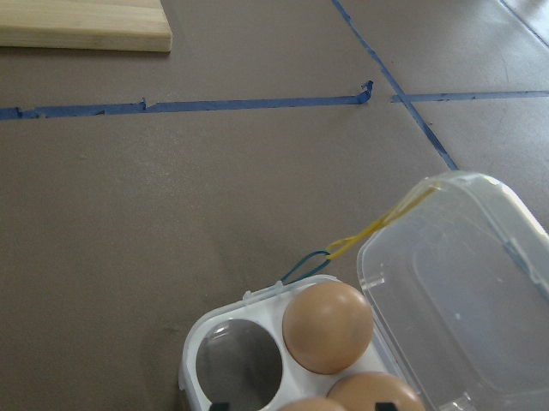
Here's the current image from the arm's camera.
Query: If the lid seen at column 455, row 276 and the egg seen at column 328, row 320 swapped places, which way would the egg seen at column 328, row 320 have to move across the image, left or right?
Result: right
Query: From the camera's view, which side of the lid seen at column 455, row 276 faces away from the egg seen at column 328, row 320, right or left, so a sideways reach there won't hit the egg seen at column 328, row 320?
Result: right
